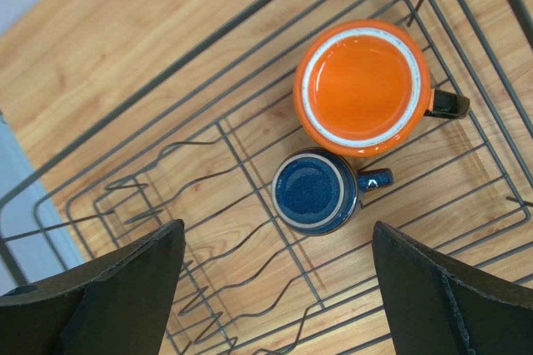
In terms of depth, which comes first from the camera: the dish rack or the orange mug at (365,95)? -> the orange mug
Test: the orange mug at (365,95) width greater than 170 mm? -> no
Tell me how far into the scene the blue mug at (319,187) sits, measured from the camera. -> 222 mm
